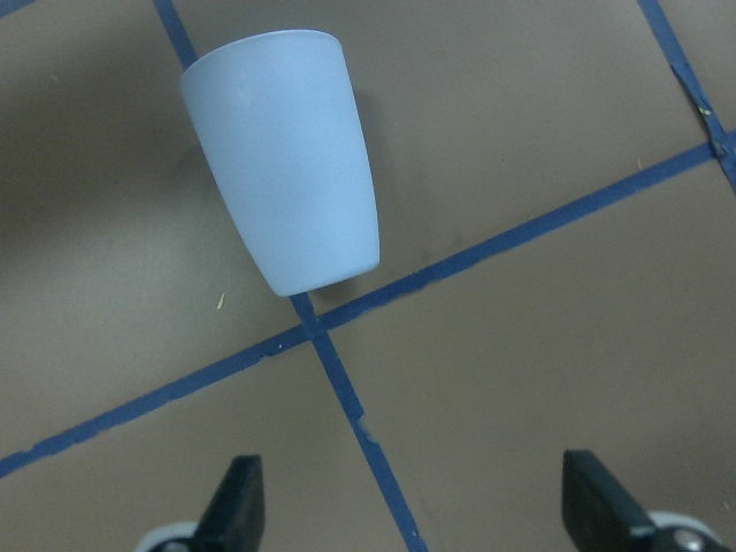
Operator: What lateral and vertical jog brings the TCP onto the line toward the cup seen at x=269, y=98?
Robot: 2 inches to the left and 5 inches up
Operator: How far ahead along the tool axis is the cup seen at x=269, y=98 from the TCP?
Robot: 3 inches
